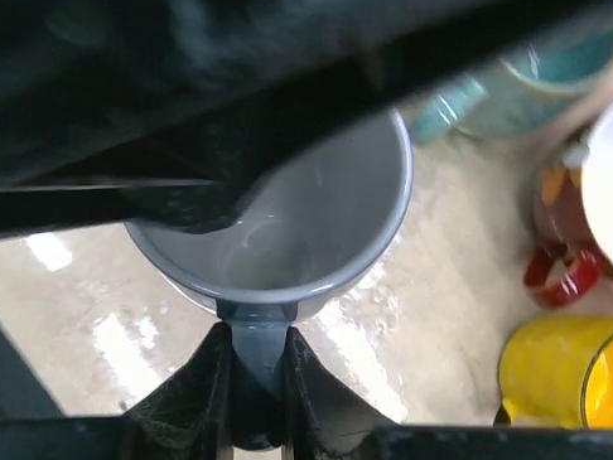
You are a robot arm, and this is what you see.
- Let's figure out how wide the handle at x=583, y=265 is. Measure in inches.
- 1.7 inches
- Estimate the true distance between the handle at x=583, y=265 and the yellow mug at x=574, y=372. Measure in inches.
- 2.3 inches
